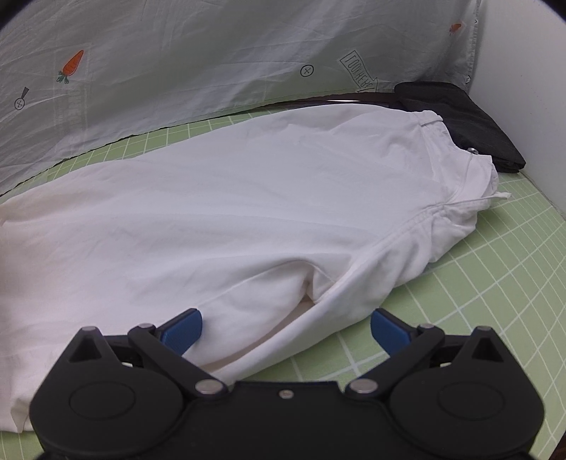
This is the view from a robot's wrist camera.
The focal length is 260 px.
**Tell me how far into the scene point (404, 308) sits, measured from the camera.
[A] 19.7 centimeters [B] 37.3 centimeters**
[A] 19.7 centimeters

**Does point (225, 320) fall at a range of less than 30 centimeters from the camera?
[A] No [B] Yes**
[B] Yes

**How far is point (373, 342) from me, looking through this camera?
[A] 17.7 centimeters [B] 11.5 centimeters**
[A] 17.7 centimeters

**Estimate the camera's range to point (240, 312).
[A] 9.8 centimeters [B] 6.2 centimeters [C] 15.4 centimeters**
[C] 15.4 centimeters

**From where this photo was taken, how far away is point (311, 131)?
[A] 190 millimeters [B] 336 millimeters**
[B] 336 millimeters

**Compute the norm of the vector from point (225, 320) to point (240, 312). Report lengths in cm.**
1.0 centimeters.

